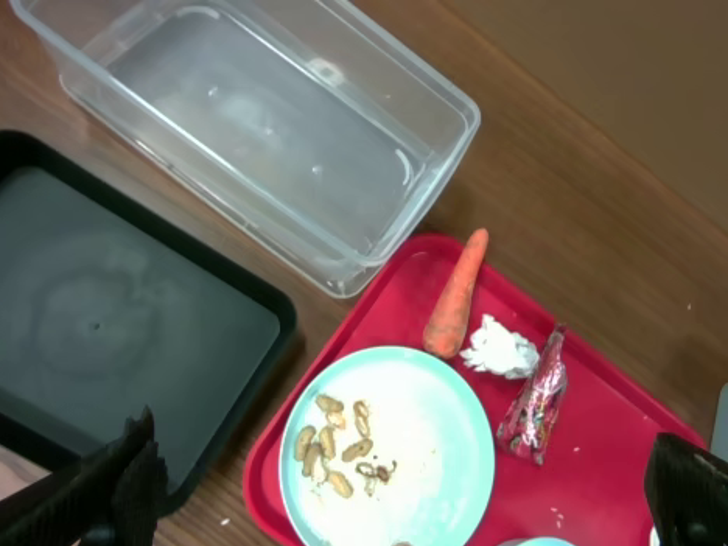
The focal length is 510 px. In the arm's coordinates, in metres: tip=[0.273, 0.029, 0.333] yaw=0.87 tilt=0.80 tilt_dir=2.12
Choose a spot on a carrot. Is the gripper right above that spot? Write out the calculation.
Carrot: pixel (444, 335)
Going straight down, the gripper lands at: (273, 438)
Gap right in the picture ≈ 0.140 m
Gap up in the picture ≈ 0.088 m
Picture right, in the arm's axes = (cos(yaw), sin(yaw)) = (cos(0.87), sin(0.87)) = (0.645, 0.764)
Picture up, in the arm's axes = (-sin(yaw), cos(yaw)) = (-0.764, 0.645)
Move = gap right * picture right + gap up * picture up = 0.140 * (0.645, 0.764) + 0.088 * (-0.764, 0.645) = (0.023, 0.164) m
New position = tip + move = (0.273, 0.029) + (0.023, 0.164) = (0.296, 0.193) m
Length of the move = sqrt(0.023^2 + 0.164^2) = 0.166 m
Lined up (within 0.02 m)? 0.166 >= 0.02, so no
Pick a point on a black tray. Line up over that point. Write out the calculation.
Black tray: pixel (84, 319)
Going straight down, the gripper lands at: (273, 438)
Gap right in the picture ≈ -0.150 m
Gap up in the picture ≈ 0.087 m
Picture right, in the arm's axes = (cos(yaw), sin(yaw)) = (cos(0.87), sin(0.87)) = (0.645, 0.764)
Picture up, in the arm's axes = (-sin(yaw), cos(yaw)) = (-0.764, 0.645)
Move = gap right * picture right + gap up * picture up = -0.150 * (0.645, 0.764) + 0.087 * (-0.764, 0.645) = (-0.163, -0.058) m
New position = tip + move = (0.273, 0.029) + (-0.163, -0.058) = (0.110, -0.029) m
Length of the move = sqrt((-0.163)^2 + (-0.058)^2) = 0.173 m
Lined up already (within 0.02 m)? 0.173 >= 0.02, so no
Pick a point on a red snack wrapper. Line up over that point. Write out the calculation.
Red snack wrapper: pixel (531, 417)
Going straight down, the gripper lands at: (273, 438)
Gap right in the picture ≈ 0.239 m
Gap up in the picture ≈ 0.019 m
Picture right, in the arm's axes = (cos(yaw), sin(yaw)) = (cos(0.87), sin(0.87)) = (0.645, 0.764)
Picture up, in the arm's axes = (-sin(yaw), cos(yaw)) = (-0.764, 0.645)
Move = gap right * picture right + gap up * picture up = 0.239 * (0.645, 0.764) + 0.019 * (-0.764, 0.645) = (0.140, 0.195) m
New position = tip + move = (0.273, 0.029) + (0.140, 0.195) = (0.413, 0.224) m
Length of the move = sqrt(0.140^2 + 0.195^2) = 0.240 m
Lined up already (within 0.02 m)? 0.240 >= 0.02, so no
